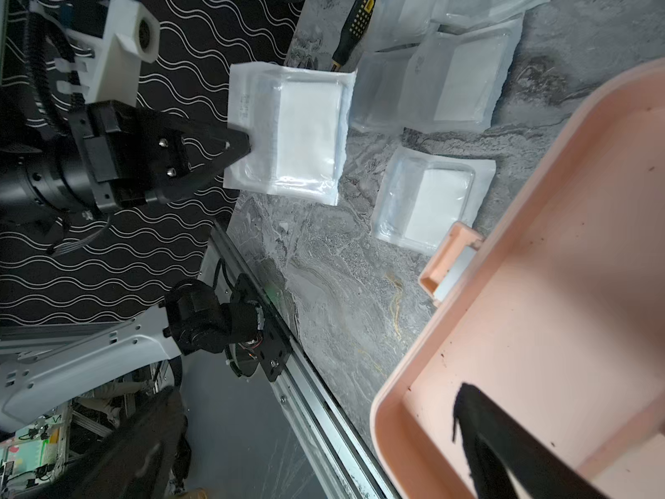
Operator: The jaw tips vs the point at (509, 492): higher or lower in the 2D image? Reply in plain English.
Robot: In the 2D image, the jaw tips appear higher than the point at (509, 492).
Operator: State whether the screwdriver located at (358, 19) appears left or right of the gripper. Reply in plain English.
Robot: The side of the gripper that the screwdriver located at (358, 19) is on is the right.
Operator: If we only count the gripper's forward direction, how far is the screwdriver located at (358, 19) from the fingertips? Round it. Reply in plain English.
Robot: The remaining forward travel before the fingers are even with the screwdriver located at (358, 19) is 41 cm.
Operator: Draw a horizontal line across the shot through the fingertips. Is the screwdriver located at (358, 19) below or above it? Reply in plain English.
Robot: In the shot, the screwdriver located at (358, 19) is above the fingertips.
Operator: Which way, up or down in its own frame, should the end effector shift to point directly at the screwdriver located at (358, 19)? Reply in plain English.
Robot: In the gripper's own frame, pointing straight at the screwdriver located at (358, 19) requires the gripper to move up.
